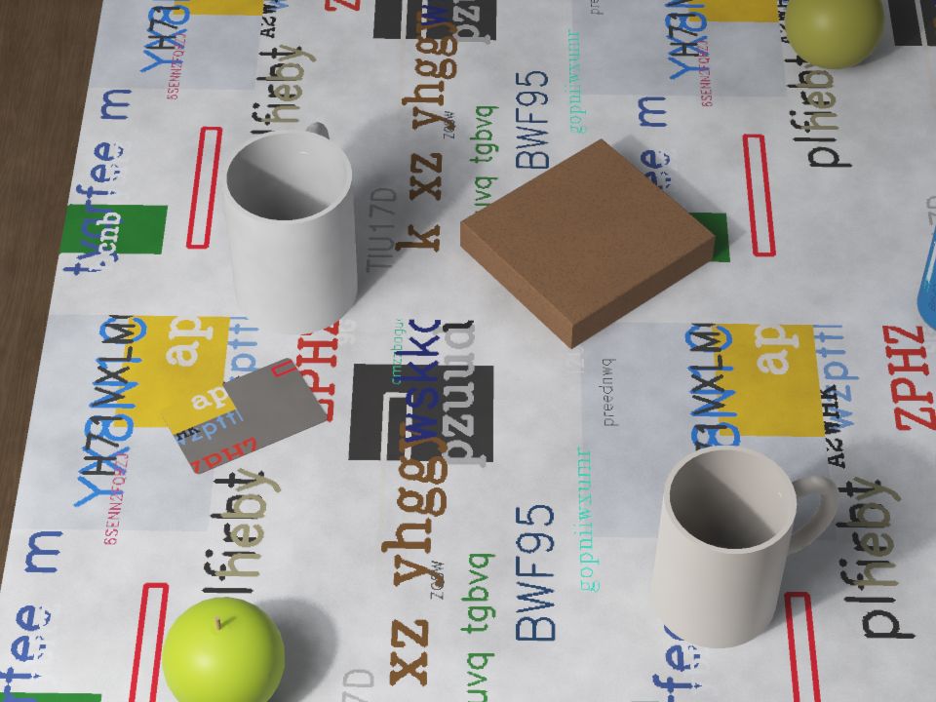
- the mug located at [295, 254]–the box located at [586, 242] distance: 0.19 metres
- distance from camera to point [843, 11]: 1.45 metres
- the card located at [243, 415] / point [581, 20] distance: 0.40 metres
- the card located at [243, 415] range from camera: 1.30 metres
- the mug located at [295, 254] depth from viewpoint: 1.29 metres
- closer to viewer point [771, 75] vs point [697, 470]: point [697, 470]
